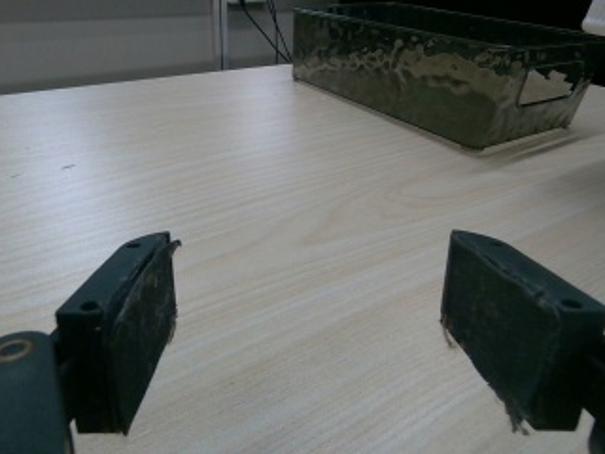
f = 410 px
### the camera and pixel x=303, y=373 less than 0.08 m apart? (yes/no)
no

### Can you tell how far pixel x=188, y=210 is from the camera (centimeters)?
23.8

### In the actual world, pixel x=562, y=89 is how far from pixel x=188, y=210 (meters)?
0.323

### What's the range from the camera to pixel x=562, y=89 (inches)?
13.9

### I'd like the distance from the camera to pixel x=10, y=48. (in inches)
47.1

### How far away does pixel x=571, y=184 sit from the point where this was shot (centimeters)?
30.2

